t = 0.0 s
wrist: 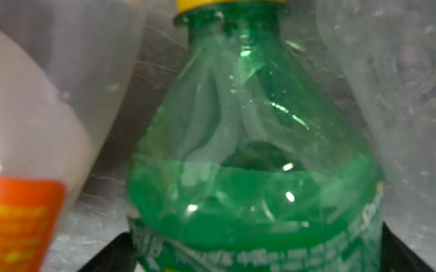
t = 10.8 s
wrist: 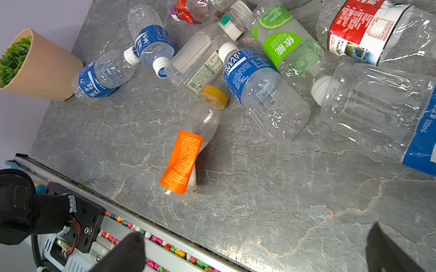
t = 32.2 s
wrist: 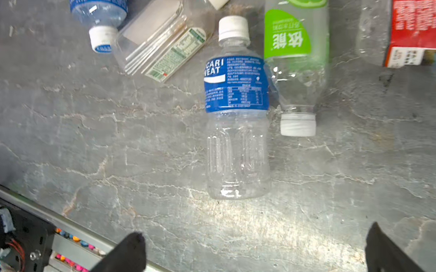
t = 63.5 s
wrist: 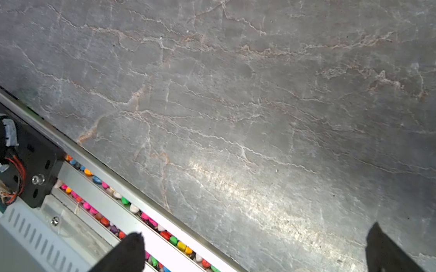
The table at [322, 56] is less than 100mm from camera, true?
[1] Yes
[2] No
[2] No
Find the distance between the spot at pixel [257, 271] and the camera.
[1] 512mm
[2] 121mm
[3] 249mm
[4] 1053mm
[3] 249mm
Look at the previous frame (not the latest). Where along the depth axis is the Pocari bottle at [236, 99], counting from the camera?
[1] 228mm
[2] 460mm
[1] 228mm
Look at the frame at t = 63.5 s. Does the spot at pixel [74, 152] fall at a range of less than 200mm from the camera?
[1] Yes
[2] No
[2] No
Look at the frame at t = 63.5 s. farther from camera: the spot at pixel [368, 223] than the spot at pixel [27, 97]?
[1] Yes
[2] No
[2] No
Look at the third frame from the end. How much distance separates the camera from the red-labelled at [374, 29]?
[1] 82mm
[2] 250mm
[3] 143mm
[2] 250mm
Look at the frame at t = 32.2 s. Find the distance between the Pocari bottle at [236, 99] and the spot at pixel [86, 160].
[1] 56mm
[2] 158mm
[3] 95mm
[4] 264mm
[4] 264mm
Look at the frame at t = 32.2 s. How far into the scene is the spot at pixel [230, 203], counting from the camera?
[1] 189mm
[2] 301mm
[2] 301mm
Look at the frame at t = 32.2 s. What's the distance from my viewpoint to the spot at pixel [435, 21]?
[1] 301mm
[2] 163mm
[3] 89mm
[2] 163mm
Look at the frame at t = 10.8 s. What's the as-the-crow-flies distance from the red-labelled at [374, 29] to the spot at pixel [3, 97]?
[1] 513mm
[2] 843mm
[2] 843mm
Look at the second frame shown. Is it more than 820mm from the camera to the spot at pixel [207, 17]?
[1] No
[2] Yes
[1] No
